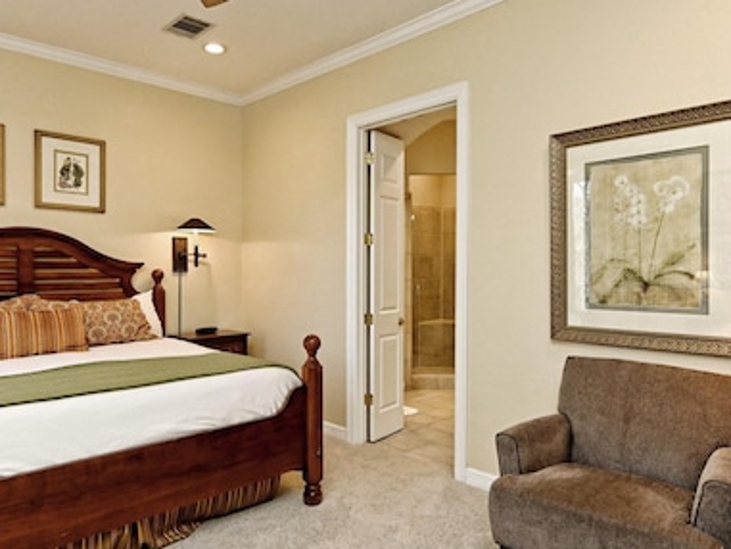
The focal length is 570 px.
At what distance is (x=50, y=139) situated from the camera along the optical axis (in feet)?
13.6

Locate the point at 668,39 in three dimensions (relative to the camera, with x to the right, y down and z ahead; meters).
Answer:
(1.40, -1.09, 2.69)

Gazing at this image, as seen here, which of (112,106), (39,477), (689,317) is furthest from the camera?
(112,106)

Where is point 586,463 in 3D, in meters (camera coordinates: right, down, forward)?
(0.98, 0.84, 2.55)

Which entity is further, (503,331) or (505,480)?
(503,331)

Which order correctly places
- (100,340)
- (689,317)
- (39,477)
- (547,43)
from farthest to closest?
1. (100,340)
2. (547,43)
3. (689,317)
4. (39,477)

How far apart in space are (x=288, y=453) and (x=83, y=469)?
3.61 ft

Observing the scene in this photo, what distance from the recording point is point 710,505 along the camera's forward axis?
6.10 ft

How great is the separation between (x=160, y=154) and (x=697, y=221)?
396 cm

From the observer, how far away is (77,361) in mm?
3142

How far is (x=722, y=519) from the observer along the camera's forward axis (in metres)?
1.84

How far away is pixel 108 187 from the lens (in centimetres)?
446

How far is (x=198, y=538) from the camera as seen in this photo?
2.72 metres

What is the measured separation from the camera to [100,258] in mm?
4347

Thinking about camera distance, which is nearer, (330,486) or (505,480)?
(505,480)

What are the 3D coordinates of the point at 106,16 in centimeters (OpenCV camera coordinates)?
(-166, -165, 360)

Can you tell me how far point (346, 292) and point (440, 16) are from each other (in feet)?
6.51

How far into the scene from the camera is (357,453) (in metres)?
4.05

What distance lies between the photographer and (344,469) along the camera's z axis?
3.72 meters

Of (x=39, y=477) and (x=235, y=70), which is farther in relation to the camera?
(x=235, y=70)

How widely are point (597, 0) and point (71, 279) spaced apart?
3.87 m

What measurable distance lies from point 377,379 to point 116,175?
2.63 metres

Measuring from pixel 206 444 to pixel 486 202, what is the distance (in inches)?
80.7
